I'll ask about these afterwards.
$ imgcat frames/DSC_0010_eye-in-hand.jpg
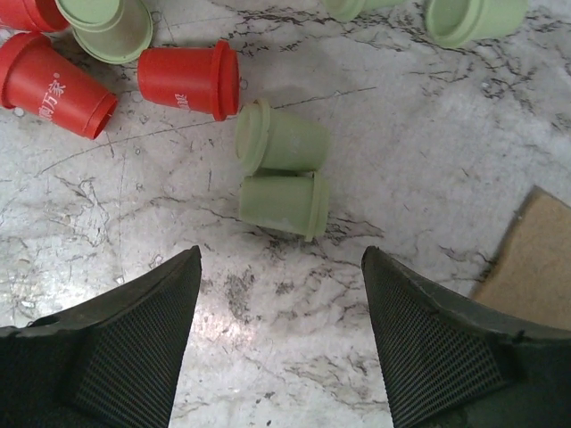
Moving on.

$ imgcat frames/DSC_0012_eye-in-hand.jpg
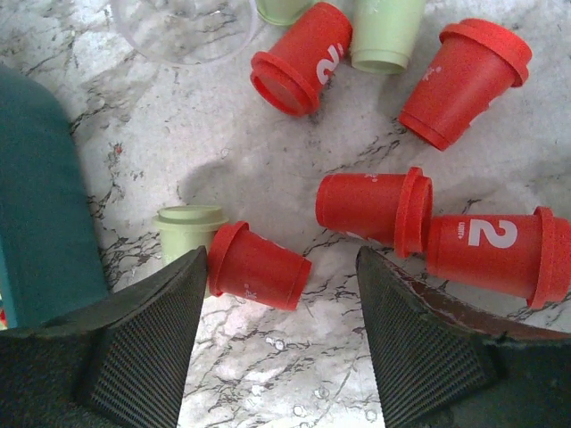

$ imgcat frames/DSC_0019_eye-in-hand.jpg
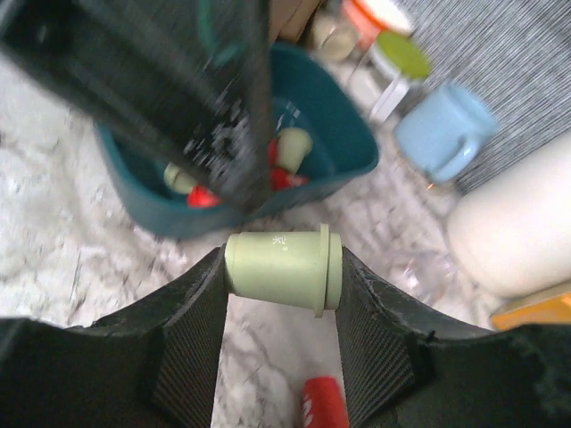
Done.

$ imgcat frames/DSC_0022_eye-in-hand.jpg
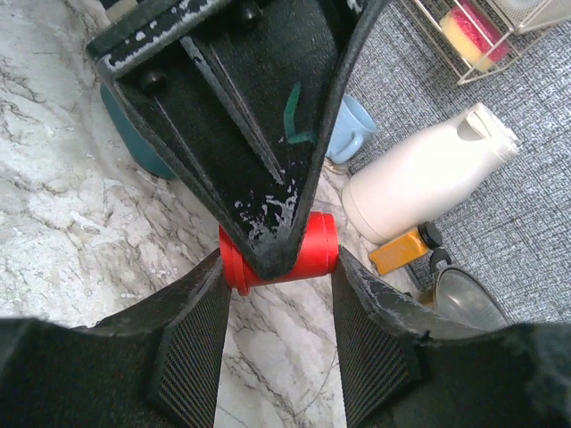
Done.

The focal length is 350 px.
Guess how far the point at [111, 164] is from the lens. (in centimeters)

About 34.9 cm

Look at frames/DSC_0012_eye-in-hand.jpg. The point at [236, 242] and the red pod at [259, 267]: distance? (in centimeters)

About 1.5 cm

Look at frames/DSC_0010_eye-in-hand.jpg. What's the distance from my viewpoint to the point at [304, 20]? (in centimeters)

About 18.9 cm

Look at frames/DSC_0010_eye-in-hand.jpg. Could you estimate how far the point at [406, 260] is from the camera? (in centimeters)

About 22.1 cm

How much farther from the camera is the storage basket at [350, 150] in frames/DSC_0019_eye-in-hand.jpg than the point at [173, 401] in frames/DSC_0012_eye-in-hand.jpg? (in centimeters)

24.1 cm

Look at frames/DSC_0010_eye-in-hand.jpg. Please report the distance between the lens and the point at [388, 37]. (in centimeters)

About 19.8 cm

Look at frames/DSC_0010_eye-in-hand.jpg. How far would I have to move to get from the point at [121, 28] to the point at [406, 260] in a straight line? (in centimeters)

About 19.6 cm

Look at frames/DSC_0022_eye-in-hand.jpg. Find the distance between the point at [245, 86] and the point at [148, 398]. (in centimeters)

About 7.9 cm

